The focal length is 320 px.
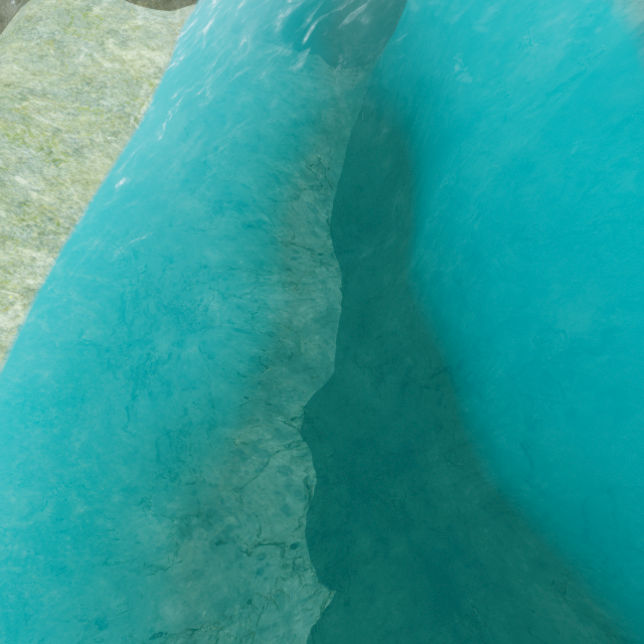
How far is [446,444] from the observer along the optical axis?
30.6 feet

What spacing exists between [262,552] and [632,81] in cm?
1422

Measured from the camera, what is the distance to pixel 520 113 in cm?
674

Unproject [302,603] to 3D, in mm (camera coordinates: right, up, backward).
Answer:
(-594, -8509, -9742)

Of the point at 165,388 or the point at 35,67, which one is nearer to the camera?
the point at 165,388

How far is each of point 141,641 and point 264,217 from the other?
13.9m

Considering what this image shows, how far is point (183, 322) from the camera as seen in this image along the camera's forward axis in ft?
35.1

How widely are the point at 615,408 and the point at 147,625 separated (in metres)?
12.6

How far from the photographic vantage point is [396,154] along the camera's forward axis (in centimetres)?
1308

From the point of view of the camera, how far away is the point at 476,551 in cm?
956

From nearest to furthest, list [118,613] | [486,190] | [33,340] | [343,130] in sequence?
[486,190]
[118,613]
[33,340]
[343,130]

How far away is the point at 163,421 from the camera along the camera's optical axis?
10.3 metres

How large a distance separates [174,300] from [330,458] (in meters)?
8.19

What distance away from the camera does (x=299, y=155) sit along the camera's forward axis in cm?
1429

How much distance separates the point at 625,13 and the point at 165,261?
12.9 metres

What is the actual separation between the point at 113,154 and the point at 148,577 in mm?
14458

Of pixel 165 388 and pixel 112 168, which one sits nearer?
pixel 165 388

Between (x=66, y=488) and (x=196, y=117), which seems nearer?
(x=66, y=488)

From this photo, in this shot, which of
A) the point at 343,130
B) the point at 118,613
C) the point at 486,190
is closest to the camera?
the point at 486,190

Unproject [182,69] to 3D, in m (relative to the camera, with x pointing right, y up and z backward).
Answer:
(-5.92, 10.70, -13.67)

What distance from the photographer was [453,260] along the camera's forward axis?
7.84m

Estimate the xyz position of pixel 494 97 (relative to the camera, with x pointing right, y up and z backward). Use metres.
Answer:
(3.93, 5.12, -7.32)

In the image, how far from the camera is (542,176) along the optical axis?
20.3 feet
